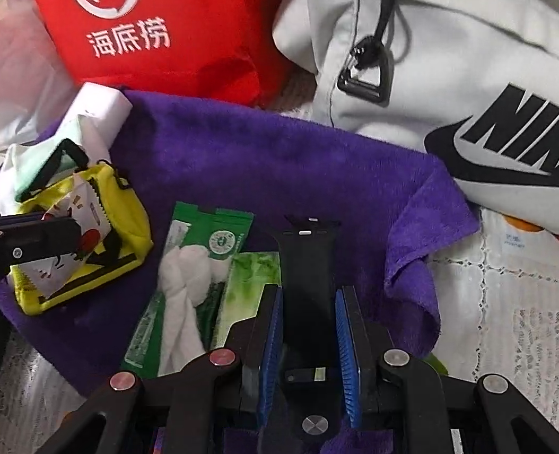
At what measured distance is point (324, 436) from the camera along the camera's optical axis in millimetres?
113

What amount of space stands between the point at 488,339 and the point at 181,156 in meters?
0.254

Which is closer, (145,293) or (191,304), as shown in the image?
(191,304)

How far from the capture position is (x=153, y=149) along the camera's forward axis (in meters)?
0.262

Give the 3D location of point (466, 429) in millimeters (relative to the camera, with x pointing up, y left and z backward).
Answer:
(-53, -46, -62)

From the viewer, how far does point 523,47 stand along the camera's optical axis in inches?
4.41

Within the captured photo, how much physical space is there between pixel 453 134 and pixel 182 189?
18.6 cm

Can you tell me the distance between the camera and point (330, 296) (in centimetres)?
12.5

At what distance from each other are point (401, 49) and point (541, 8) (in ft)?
0.285

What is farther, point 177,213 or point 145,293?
point 177,213

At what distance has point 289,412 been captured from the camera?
0.117 m

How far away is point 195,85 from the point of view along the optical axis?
250 millimetres

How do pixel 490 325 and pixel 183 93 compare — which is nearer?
pixel 490 325

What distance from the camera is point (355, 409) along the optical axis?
7.0 centimetres

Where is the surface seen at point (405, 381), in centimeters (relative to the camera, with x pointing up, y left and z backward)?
(-3.8, -3.0, -6.9)

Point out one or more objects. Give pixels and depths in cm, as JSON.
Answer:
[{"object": "white twisted cloth", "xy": [186, 291], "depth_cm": 16.4}, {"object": "purple towel", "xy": [250, 164], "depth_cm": 23.5}, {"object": "black watch strap", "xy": [308, 270], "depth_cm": 13.1}, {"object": "small white snack sachet", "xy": [83, 212], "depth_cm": 15.9}, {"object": "grey Nike bag", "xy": [515, 74], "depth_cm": 12.0}, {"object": "yellow pouch", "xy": [122, 212], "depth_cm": 19.0}]

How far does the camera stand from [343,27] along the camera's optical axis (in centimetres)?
16.9

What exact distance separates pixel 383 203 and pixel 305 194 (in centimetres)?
5.2
